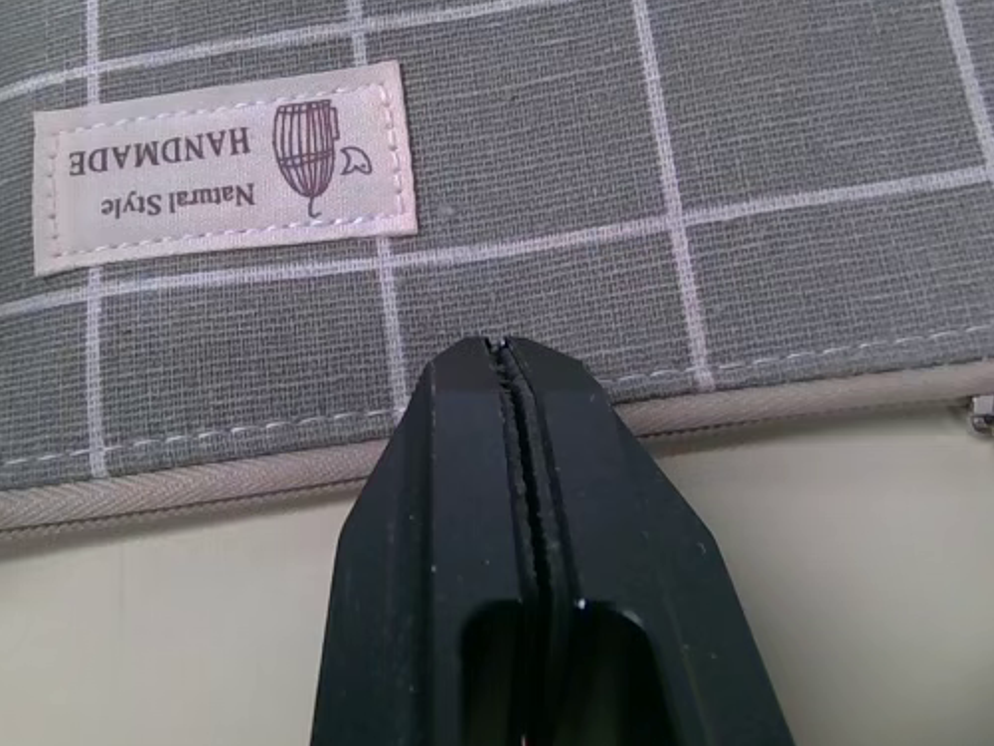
### length the white label please
In inches, please.
2.2

### Tell me the distance from the viewpoint to the white label. In inches, please.
4.3

